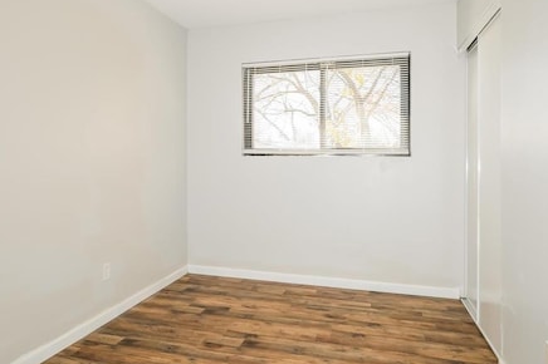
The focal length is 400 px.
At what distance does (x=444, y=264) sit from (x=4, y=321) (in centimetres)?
329

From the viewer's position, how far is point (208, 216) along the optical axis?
4182mm

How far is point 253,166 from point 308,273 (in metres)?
1.16

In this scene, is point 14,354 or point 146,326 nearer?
point 14,354

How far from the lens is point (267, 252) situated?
4.05 meters

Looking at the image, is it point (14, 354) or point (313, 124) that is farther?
point (313, 124)

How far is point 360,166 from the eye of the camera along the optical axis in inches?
147

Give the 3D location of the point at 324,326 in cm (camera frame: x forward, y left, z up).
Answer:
(300, -36, -103)

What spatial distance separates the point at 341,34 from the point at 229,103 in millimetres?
1277

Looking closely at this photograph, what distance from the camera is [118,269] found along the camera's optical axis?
3.12 metres

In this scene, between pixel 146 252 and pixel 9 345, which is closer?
pixel 9 345

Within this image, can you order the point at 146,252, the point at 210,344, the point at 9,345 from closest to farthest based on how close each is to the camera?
1. the point at 9,345
2. the point at 210,344
3. the point at 146,252

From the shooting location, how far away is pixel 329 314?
323 centimetres

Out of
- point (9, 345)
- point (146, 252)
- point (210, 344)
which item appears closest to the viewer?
point (9, 345)

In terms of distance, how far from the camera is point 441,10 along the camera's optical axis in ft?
11.4

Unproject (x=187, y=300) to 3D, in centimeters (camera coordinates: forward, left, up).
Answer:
(347, 74, -100)

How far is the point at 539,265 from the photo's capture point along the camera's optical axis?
181 centimetres

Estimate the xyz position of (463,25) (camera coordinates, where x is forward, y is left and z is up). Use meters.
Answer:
(3.19, -1.50, 1.25)

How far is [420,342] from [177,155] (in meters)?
2.63

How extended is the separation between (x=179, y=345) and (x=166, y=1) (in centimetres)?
272

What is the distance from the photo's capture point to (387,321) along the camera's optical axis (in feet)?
10.2

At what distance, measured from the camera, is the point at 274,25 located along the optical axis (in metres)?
3.86

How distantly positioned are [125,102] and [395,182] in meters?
2.43
